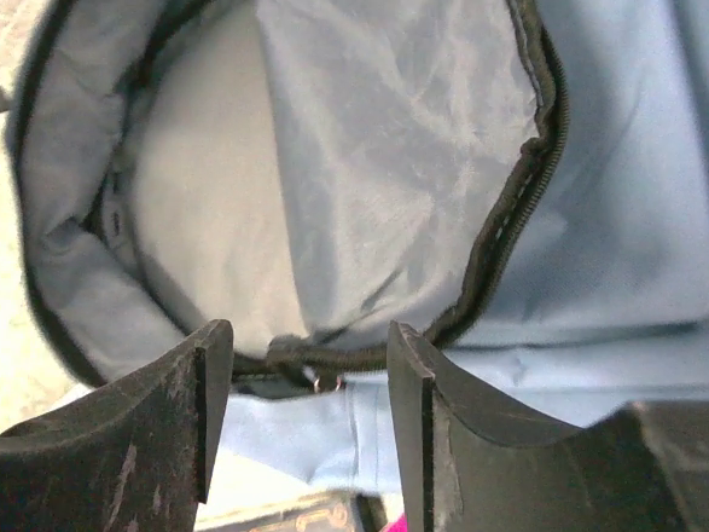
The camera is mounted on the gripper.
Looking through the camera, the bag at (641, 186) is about 201 mm away.
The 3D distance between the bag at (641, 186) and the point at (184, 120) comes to 283 mm.
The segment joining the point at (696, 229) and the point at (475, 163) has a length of 81 mm.
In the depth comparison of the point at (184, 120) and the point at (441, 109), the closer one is the point at (441, 109).
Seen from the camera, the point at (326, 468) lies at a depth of 271 mm.
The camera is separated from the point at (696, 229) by 190 mm.
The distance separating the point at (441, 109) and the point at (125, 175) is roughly 250 mm.
